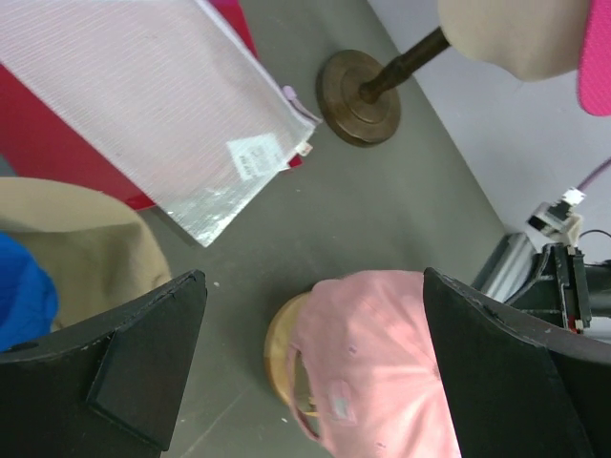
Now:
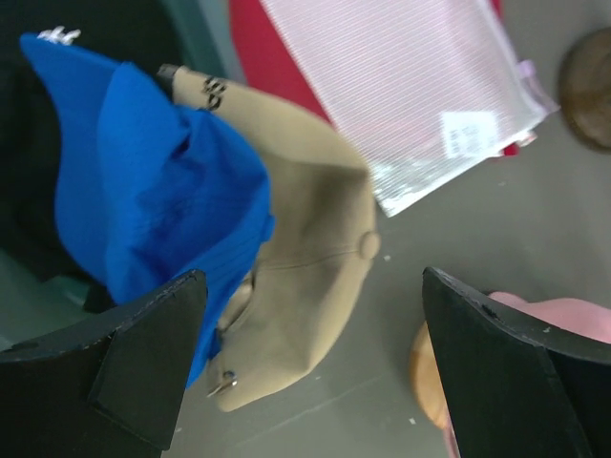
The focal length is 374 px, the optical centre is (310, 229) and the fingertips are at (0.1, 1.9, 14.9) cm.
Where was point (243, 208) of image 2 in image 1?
[13, 295]
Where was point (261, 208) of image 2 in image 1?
[32, 289]
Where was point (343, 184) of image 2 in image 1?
[123, 240]
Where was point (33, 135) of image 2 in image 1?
out of view
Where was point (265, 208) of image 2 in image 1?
[38, 287]
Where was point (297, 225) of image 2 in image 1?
[99, 286]
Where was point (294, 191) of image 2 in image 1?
[85, 256]
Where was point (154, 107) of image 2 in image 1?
out of view
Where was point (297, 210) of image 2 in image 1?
[94, 272]
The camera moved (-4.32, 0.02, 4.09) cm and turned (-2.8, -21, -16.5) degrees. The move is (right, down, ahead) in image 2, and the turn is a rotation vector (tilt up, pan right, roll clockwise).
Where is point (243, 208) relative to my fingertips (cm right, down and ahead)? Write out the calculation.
Same point in image 1: (13, 295)
Lens distortion: too large to triangulate
Depth: about 19.6 cm
Right of the camera = (x - centre x) * depth / focal length = (243 - 310) * 19.6 / 374 = -3.5 cm
Down from the camera = (y - centre y) * depth / focal length = (208 - 229) * 19.6 / 374 = -1.1 cm
From the fingertips = (right, down, depth) - fingertips = (-3.5, -1.1, 19.6) - (0.1, 1.9, 14.9) = (-3.6, -3.0, 4.7) cm
Between the fingers? no
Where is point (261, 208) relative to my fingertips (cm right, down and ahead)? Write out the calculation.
Same point in image 1: (32, 289)
Lens distortion: small
With the camera's turn undone = (32, 289) rotated by (2.8, 21, 16.5) degrees = (202, 212)
Disparity in x = 202 - 261 = -59 px
Pixels from centre = 202 - 310 = -108 px
Depth = (focal length * move right - pixels from centre * move ahead) / disparity = (374 * (-4.32) - (-108) * 4.09) / (-59) = (-1615.68 - (-441.72)) / (-59) = -1173.96 / (-59) = 19.9 cm
Right of the camera = (x - centre x) * depth / focal length = (261 - 310) * 19.9 / 374 = -2.6 cm
Down from the camera = (y - centre y) * depth / focal length = (208 - 229) * 19.9 / 374 = -1.1 cm
From the fingertips = (right, down, depth) - fingertips = (-2.6, -1.1, 19.9) - (0.1, 1.9, 14.9) = (-2.7, -3.0, 5.0) cm
Between the fingers? no
